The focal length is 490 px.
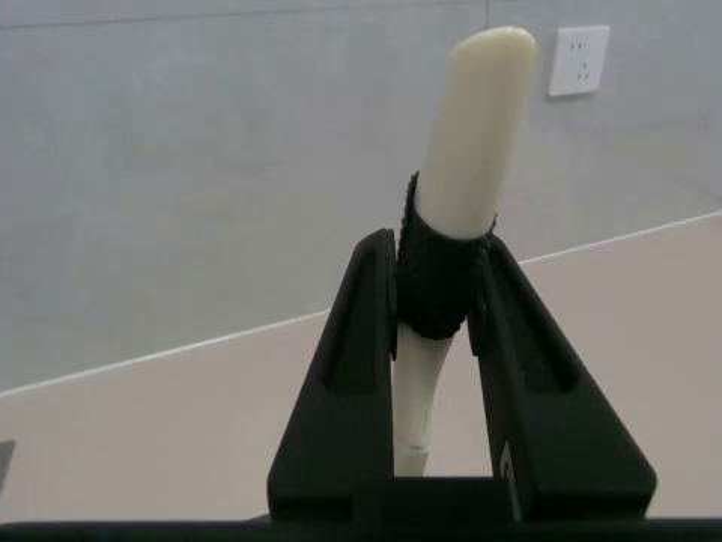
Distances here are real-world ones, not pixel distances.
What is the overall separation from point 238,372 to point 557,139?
1.793 ft

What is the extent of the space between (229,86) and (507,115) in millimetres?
496

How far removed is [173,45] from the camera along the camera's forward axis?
48.6cm

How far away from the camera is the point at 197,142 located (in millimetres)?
539

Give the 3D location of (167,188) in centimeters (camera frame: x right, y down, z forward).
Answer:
(-21.1, -9.0, 55.2)

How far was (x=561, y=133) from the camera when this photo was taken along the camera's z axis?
692 millimetres

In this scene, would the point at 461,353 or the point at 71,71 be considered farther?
the point at 461,353

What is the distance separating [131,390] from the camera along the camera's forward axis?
608mm

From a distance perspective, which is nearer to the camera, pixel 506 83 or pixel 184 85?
pixel 506 83

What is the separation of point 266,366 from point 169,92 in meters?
0.33

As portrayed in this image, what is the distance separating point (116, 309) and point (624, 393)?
614 millimetres

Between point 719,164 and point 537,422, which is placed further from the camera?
point 719,164

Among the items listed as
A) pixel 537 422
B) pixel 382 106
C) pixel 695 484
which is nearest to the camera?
pixel 537 422

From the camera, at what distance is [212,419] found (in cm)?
56.4

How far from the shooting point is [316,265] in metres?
0.68

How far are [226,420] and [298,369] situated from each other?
0.348ft

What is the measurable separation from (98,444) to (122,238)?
0.740 feet

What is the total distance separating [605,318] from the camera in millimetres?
680

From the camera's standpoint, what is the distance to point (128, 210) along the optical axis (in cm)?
54.8

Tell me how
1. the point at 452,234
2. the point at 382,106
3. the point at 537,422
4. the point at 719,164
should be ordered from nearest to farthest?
the point at 537,422 < the point at 452,234 < the point at 382,106 < the point at 719,164

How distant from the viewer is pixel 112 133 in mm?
505

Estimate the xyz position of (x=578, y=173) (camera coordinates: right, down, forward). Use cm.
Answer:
(34.2, -15.3, 75.1)

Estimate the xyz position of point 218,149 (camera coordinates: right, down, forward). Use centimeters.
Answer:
(-15.6, -13.3, 55.1)
